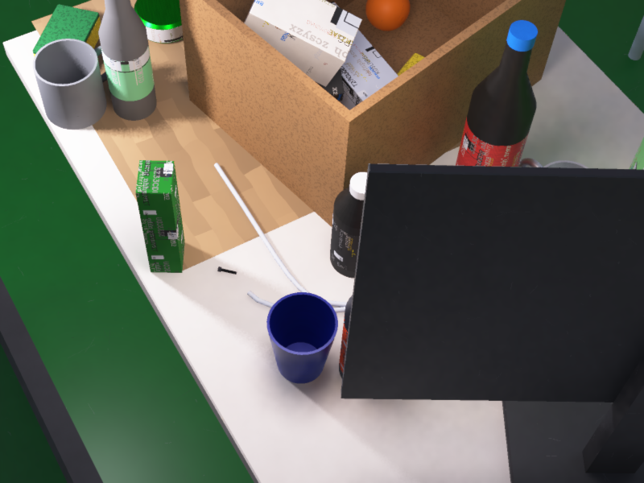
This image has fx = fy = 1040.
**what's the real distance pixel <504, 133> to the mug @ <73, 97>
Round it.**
2ft.

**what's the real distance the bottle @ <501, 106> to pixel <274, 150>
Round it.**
1ft.

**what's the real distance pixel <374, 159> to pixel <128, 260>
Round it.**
1ft.

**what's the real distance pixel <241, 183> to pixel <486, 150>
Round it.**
1ft.

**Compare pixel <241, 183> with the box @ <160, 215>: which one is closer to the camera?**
The box @ <160, 215>.

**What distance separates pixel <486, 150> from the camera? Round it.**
4ft.

